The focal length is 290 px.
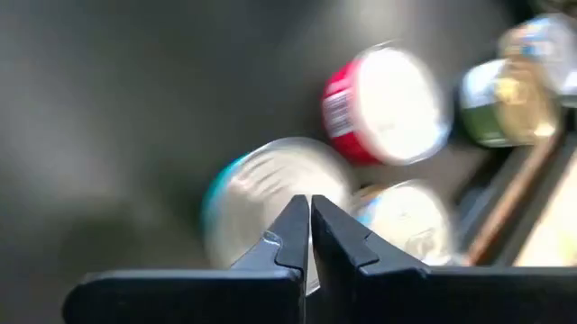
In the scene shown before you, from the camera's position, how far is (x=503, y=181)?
0.940 feet

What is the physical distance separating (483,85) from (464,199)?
0.360 ft

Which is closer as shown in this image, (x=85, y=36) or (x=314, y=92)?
(x=85, y=36)

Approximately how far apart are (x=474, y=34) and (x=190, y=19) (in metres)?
0.29

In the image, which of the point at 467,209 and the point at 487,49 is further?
the point at 487,49

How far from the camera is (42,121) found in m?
0.15

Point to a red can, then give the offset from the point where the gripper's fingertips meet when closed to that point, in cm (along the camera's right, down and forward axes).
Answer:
(383, 103), offset (5.9, -6.1, 10.3)

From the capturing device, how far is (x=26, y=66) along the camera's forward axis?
0.505ft

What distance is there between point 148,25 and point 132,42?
0.01 m

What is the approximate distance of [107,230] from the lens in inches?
6.42

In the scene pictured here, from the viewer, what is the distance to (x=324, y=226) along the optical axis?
0.08 m

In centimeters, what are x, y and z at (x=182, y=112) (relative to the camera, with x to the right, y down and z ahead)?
(-6.6, -3.2, 18.4)

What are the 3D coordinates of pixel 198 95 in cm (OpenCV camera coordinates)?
(-5.8, -4.3, 18.9)

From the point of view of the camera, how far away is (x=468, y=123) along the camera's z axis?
28.3 cm

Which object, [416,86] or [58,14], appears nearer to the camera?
[58,14]

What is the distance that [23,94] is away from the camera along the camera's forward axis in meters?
0.15

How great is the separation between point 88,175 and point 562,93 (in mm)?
449

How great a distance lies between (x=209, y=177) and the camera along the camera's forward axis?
0.19 meters
